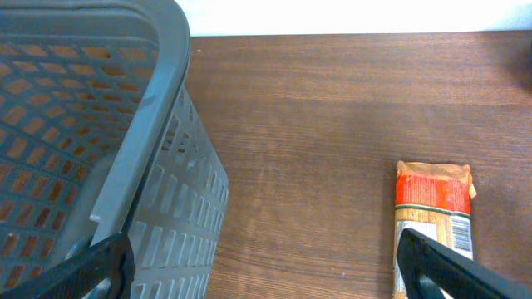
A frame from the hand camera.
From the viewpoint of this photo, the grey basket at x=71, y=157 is 40.0 centimeters away.
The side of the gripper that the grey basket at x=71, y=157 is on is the left.
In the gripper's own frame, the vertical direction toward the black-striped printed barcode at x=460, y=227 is down.
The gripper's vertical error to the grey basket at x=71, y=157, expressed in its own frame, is 11.3 centimeters down.
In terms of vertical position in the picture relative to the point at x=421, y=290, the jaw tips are further up.
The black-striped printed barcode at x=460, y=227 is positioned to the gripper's right.
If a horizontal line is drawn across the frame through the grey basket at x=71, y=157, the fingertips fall below it.
